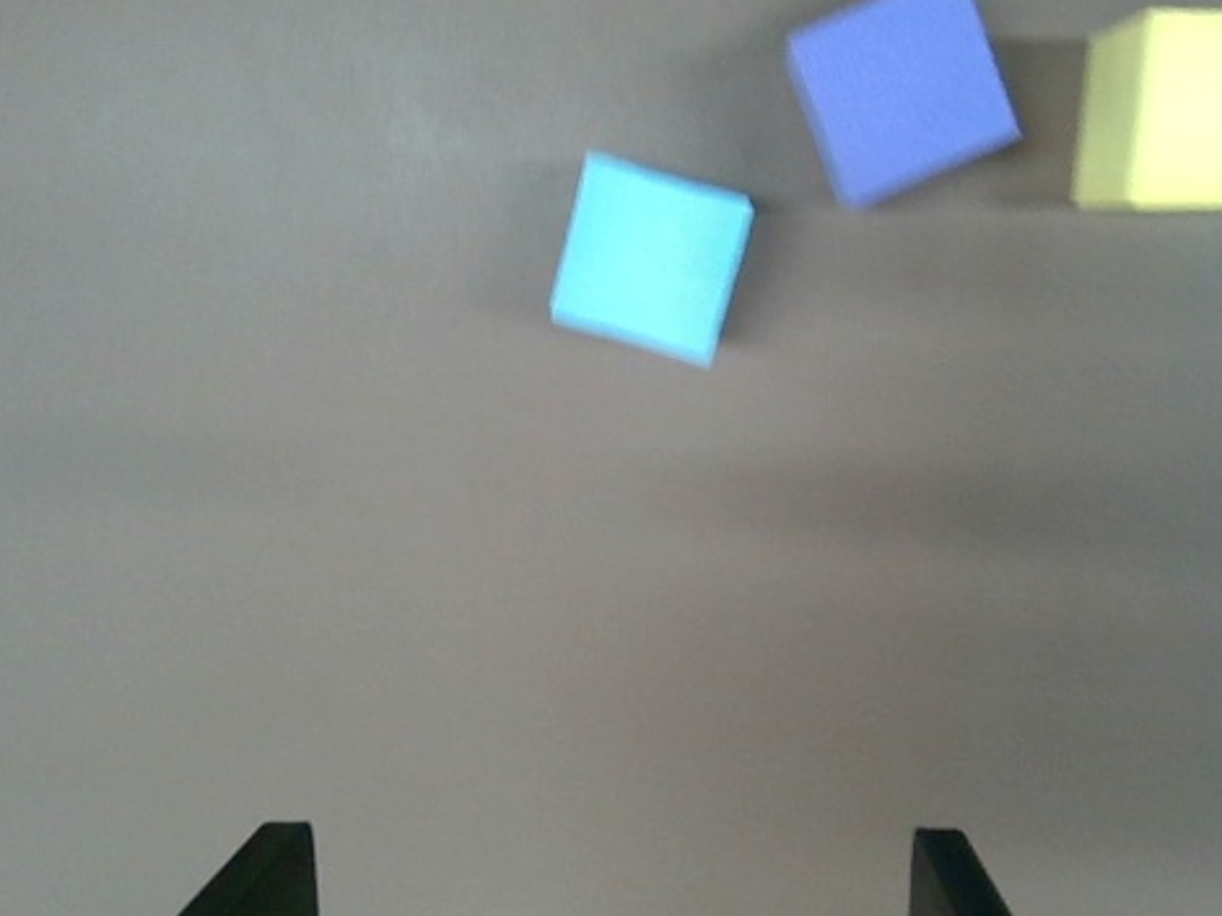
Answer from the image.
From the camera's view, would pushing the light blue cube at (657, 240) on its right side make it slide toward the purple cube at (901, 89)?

No.

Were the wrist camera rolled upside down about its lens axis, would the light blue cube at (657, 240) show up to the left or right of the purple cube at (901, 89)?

Right.

